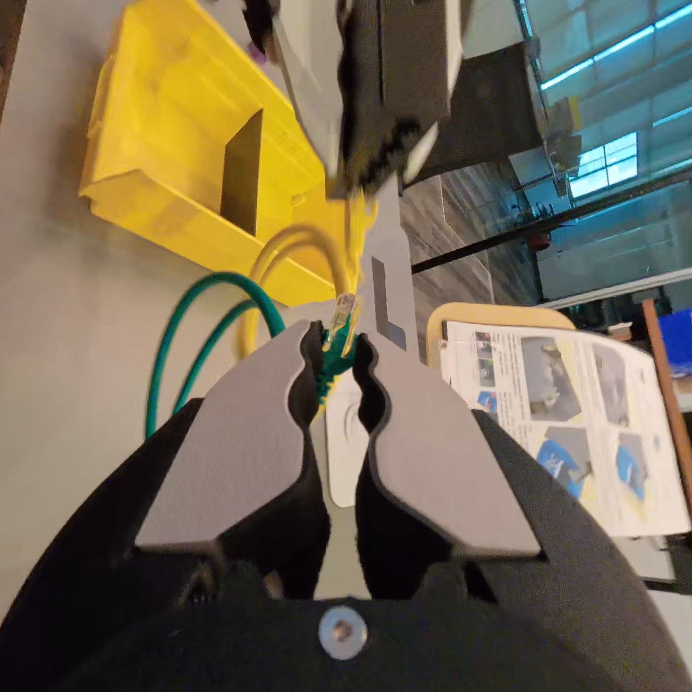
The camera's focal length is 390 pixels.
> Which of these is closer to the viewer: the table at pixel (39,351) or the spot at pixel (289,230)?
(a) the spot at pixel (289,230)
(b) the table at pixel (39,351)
a
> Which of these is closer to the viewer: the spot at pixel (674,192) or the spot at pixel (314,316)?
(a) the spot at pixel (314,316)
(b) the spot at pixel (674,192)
a
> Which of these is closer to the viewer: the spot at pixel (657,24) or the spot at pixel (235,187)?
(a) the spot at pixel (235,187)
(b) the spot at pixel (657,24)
a
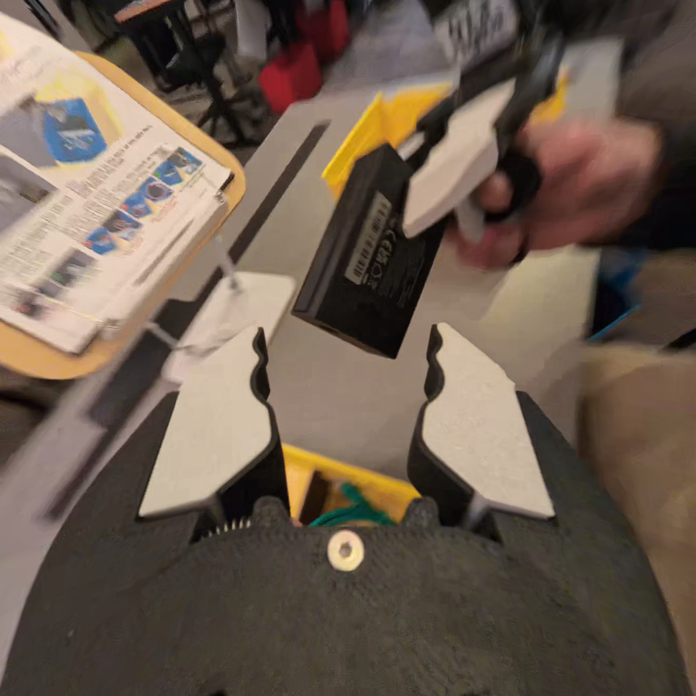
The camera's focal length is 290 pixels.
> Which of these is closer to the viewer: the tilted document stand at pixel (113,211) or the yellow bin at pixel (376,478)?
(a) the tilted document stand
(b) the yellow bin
b
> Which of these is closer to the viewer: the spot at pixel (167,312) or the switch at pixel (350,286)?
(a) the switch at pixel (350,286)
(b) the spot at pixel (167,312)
a
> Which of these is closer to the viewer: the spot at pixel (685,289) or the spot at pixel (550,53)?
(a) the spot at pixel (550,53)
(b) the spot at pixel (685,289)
a
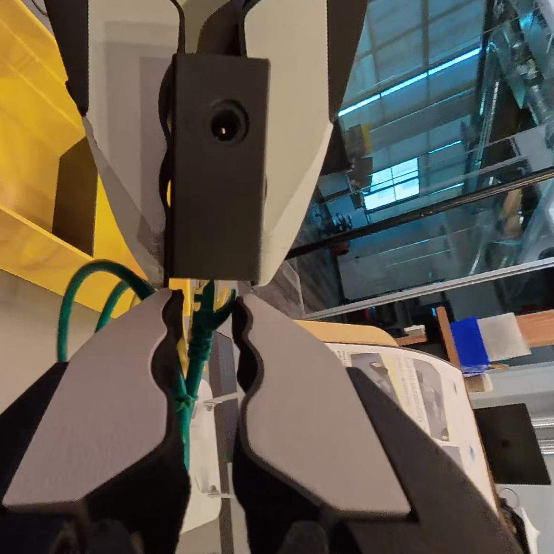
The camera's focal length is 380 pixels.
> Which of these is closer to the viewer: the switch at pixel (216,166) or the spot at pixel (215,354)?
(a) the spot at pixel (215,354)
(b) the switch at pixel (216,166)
b
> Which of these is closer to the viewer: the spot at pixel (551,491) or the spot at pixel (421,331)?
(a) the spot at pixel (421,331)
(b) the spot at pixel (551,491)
a
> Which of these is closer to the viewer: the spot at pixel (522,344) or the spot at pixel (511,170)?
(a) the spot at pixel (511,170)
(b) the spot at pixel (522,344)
b
